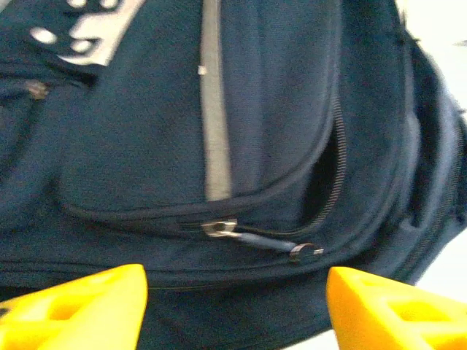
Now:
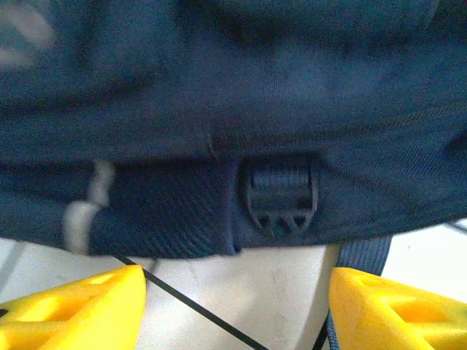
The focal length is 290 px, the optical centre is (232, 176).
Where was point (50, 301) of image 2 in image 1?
on the gripper
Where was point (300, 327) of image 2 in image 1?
out of view
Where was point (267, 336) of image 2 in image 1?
out of view
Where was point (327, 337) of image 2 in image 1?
out of view
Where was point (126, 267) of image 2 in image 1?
on the gripper
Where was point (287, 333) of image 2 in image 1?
out of view
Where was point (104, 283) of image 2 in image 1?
on the gripper
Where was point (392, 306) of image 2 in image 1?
on the gripper
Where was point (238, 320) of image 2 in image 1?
out of view
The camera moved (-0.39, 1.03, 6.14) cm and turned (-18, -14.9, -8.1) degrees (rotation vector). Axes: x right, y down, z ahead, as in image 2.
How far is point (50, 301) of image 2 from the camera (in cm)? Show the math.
Same point in image 1: it moves with the camera, so can't triangulate
Depth ≈ 7.0 cm
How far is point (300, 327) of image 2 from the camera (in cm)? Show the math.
Same point in image 1: out of view, so can't triangulate
Depth ≈ 14.6 cm
